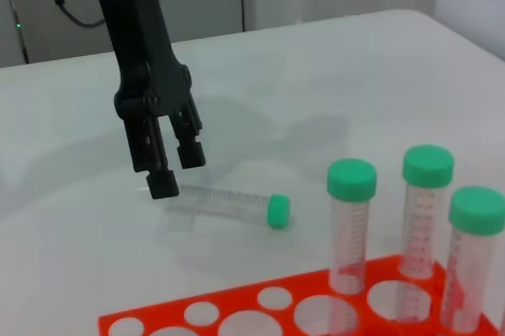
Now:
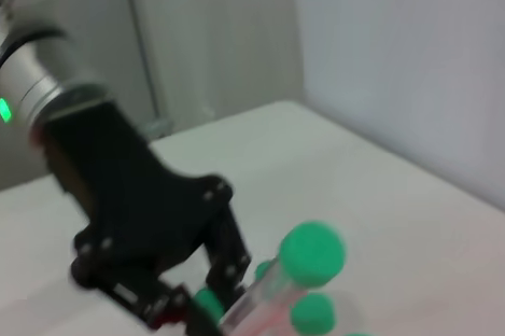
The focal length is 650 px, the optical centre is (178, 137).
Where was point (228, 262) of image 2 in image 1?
moved
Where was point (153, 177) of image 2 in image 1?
moved
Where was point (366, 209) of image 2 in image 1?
[485, 137]
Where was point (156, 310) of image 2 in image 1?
moved
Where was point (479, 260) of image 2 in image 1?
out of view
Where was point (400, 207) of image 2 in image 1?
out of view
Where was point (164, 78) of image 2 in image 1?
out of view
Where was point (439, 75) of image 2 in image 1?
out of view
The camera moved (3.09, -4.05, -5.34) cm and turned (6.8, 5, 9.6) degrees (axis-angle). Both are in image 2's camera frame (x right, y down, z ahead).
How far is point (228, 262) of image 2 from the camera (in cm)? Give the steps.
Match in image 1: it moved, so can't triangulate
Depth ≈ 30.9 cm
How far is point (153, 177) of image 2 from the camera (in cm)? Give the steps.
Match in image 1: it moved, so can't triangulate
Depth ≈ 31.0 cm
